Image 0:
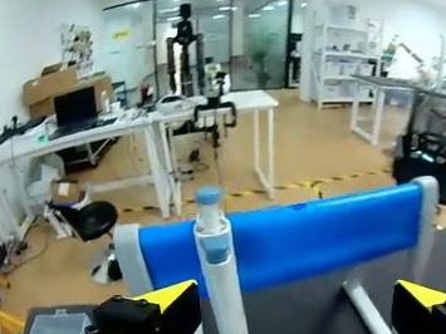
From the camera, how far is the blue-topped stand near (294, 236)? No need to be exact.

20 centimeters.

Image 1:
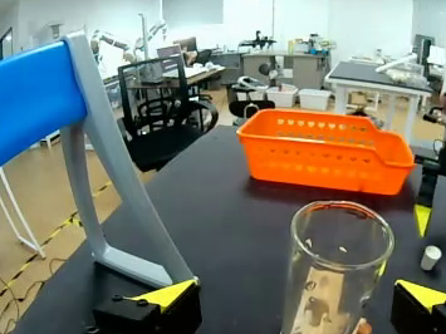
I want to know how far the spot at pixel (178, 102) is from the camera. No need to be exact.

Approximately 169 centimeters.

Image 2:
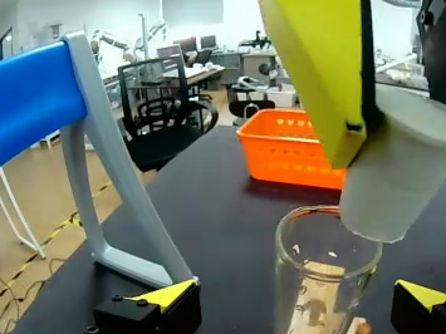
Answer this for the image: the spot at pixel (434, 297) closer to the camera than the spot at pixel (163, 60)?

Yes

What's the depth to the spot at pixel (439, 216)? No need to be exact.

Depth: 31 centimeters.

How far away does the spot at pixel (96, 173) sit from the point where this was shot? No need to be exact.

Maybe 242 centimeters.

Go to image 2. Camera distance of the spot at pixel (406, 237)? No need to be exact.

It's 29 centimeters away.

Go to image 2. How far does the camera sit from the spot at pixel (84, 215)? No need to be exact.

Roughly 29 centimeters.

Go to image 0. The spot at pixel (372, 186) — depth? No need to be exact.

About 199 centimeters.

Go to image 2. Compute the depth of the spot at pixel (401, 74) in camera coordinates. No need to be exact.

About 145 centimeters.

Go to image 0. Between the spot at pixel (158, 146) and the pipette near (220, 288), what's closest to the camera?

Going with the pipette near (220, 288).

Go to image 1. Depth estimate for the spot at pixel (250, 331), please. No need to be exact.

About 22 centimeters from the camera.

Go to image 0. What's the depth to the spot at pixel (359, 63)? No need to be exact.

It's about 402 centimeters away.

